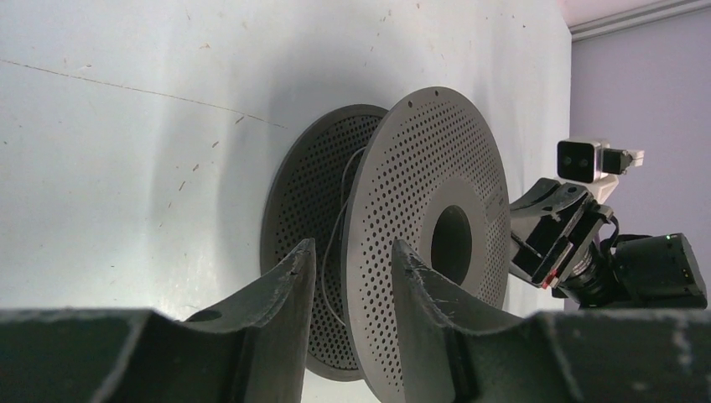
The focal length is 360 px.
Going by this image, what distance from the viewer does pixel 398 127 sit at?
18.5 cm

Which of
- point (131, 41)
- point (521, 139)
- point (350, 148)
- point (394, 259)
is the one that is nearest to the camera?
point (394, 259)

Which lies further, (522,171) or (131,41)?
(522,171)

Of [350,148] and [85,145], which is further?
[350,148]

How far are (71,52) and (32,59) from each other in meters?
0.012

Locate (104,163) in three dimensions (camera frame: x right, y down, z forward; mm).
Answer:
(-102, -15, 143)

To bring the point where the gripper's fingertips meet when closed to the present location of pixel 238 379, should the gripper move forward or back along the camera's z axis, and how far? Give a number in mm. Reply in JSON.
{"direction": "back", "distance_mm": 93}

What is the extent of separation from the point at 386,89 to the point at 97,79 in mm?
193

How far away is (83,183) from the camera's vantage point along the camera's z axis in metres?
0.138

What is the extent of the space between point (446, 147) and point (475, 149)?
0.039 meters

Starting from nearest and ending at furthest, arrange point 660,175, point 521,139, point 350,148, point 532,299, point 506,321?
1. point 506,321
2. point 350,148
3. point 521,139
4. point 532,299
5. point 660,175

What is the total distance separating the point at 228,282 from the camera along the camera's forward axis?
7.23 inches

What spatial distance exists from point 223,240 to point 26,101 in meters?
0.092

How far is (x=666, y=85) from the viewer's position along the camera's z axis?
0.692 meters

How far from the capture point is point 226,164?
0.182 metres

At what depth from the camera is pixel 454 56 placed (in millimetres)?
365

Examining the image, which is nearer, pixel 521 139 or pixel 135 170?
pixel 135 170

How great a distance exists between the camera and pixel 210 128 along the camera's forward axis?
17.6 cm

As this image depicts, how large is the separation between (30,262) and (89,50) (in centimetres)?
8.2

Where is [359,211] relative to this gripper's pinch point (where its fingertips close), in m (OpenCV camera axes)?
(0.002, -0.015, 0.015)

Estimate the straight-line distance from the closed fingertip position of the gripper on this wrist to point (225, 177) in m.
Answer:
0.079

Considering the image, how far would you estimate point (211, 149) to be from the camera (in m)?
0.177

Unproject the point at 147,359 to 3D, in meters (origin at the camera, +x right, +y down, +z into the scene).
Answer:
(-0.020, 0.015, 0.034)

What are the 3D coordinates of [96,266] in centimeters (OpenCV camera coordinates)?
(-10.3, 2.6, 14.1)

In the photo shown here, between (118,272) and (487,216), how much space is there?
0.225 m

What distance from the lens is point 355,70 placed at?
0.255 metres

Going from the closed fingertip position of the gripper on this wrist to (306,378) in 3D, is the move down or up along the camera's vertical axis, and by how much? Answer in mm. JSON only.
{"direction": "down", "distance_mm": 90}
